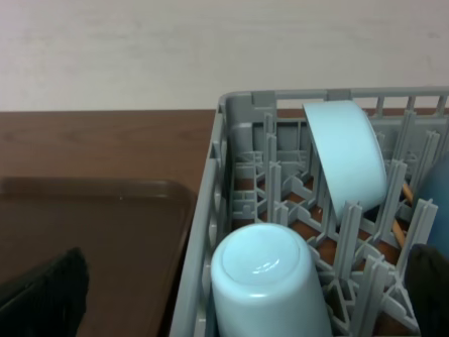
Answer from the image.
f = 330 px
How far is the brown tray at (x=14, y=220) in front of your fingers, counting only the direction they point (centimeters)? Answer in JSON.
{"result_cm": 22.7}

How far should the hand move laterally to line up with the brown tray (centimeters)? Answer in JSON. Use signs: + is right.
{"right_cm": -25.4}

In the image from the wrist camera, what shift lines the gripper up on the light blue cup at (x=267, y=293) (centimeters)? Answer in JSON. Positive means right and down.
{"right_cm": 1.4, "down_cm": 5.7}

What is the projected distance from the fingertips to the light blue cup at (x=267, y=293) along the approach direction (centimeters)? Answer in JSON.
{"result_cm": 4.5}

